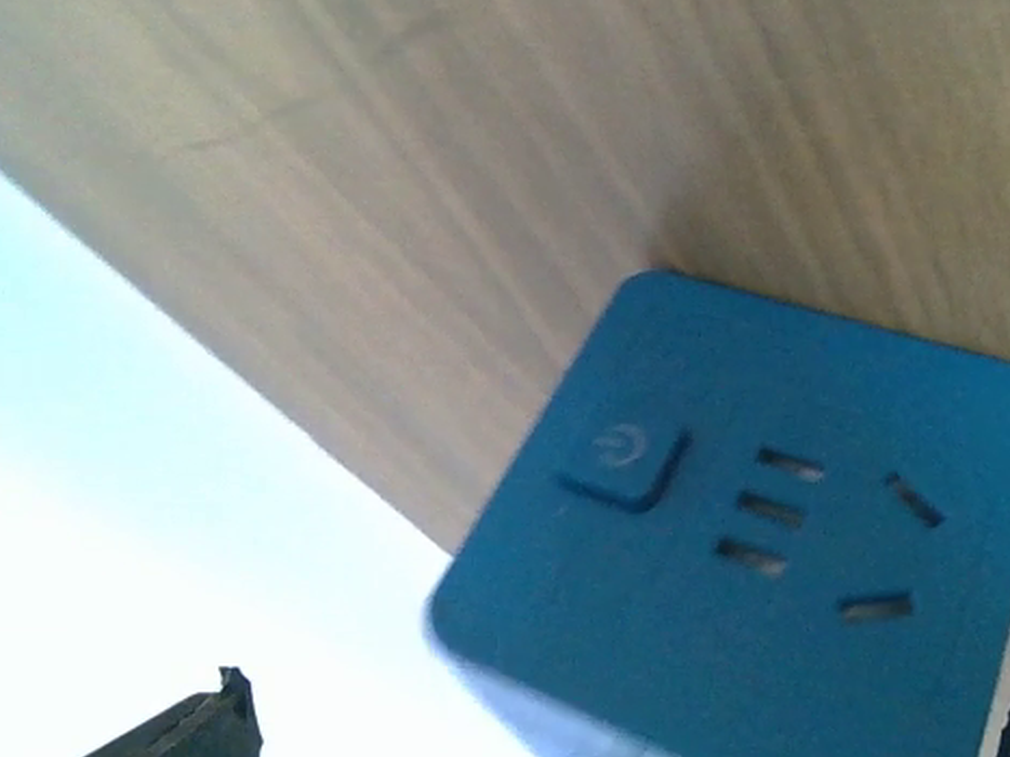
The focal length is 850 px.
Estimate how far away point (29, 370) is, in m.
0.225
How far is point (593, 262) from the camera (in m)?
0.126
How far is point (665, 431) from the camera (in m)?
0.101
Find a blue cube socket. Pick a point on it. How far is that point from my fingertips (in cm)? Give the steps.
Where the fingertips would meet: at (624, 737), depth ~ 9.5 cm
Blue cube socket: at (729, 591), depth ~ 9.0 cm
Ahead = object depth - fingertip depth = 9.0 - 9.5 = -0.5 cm
Right of the fingertips ~ 1.1 cm
Down from the fingertips ~ -1.7 cm
Distance = sqrt(ahead**2 + right**2 + down**2) = sqrt((-0.5)**2 + 1.1**2 + (-1.7)**2) = 2.1 cm
